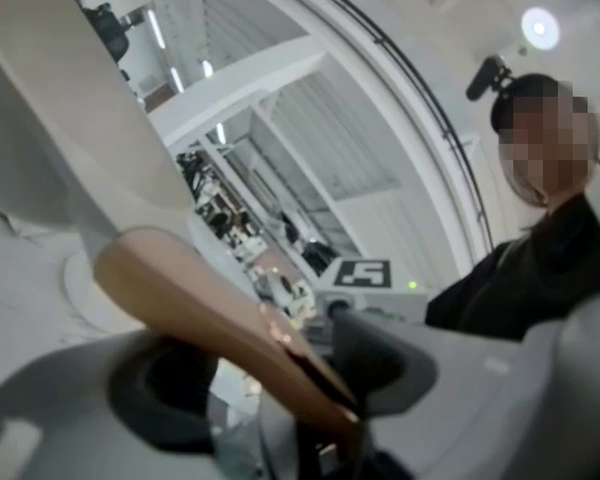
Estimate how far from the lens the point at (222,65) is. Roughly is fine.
2.4 metres
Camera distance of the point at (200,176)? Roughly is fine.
1.4 metres
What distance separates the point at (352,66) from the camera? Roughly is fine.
1.1 metres
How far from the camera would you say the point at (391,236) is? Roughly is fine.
2.8 metres
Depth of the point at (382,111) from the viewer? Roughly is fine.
1.2 metres
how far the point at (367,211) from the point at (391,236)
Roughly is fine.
0.5 metres
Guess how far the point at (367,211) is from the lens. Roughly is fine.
2.8 metres
